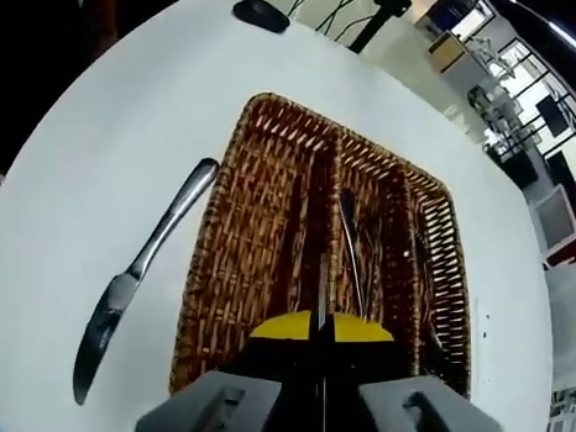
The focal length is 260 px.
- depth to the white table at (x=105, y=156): 7 inches
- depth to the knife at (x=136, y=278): 6 inches
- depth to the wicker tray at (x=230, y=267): 7 inches
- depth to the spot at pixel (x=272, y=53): 13 inches
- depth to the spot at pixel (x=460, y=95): 147 inches
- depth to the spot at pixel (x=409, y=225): 9 inches
